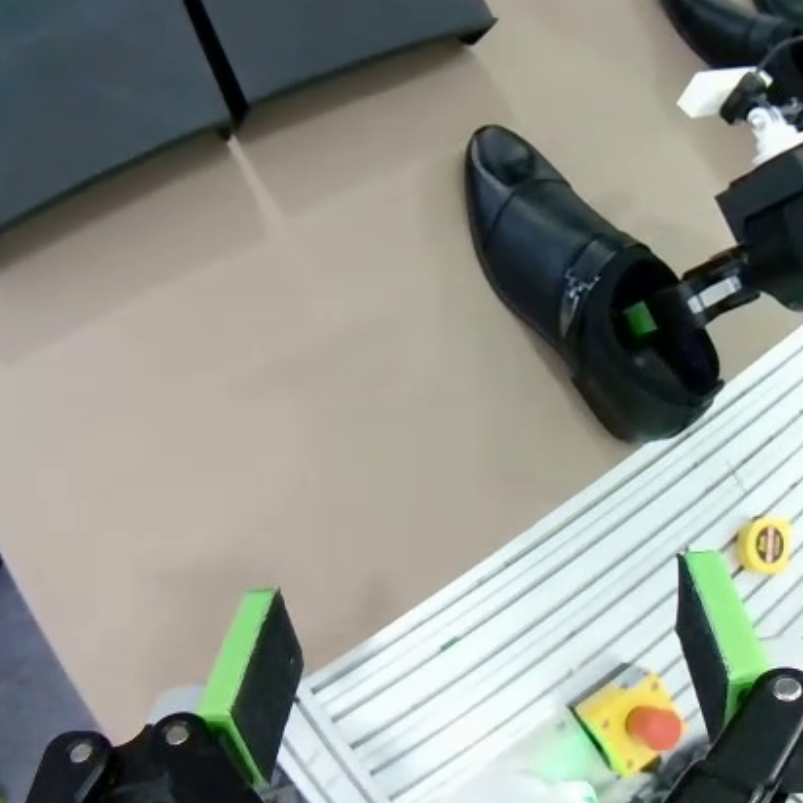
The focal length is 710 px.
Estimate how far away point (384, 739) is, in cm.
56.8
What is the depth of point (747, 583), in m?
0.696
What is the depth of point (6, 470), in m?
0.405
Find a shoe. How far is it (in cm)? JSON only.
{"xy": [560, 267], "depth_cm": 48.1}
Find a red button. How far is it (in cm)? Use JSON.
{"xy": [655, 727], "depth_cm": 53.5}
